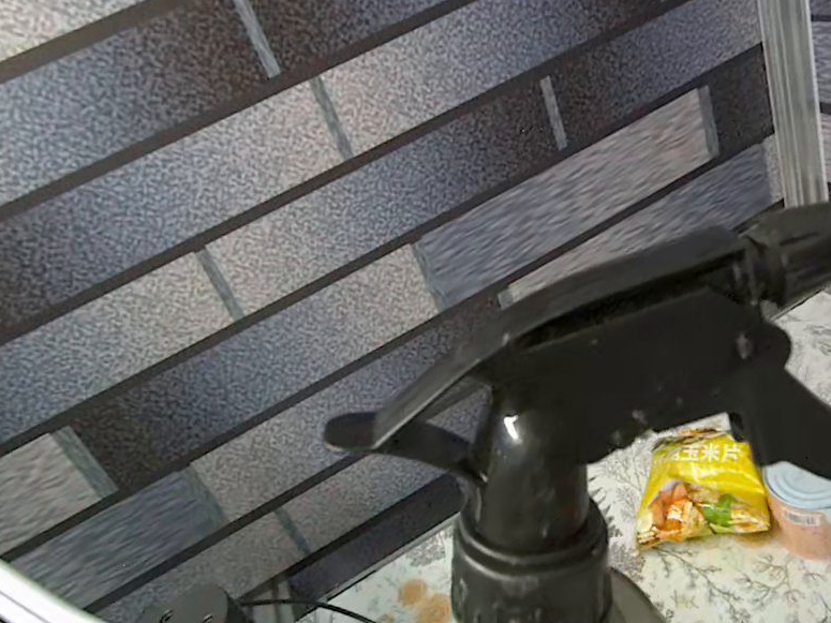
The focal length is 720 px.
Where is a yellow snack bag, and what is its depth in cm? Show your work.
Pixel: (703, 494)
Edges: (645, 491), (759, 476)
Span in the image = √((759 - 645)² + (491 - 476)²) = 115 px
Real span ≈ 10.2 cm
Depth = focal length · real span / span in the image = 720 · 10.2 / 115 = 63.9 cm
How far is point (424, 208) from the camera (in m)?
0.702
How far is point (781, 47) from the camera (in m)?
0.789
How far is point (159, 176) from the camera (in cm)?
60.0
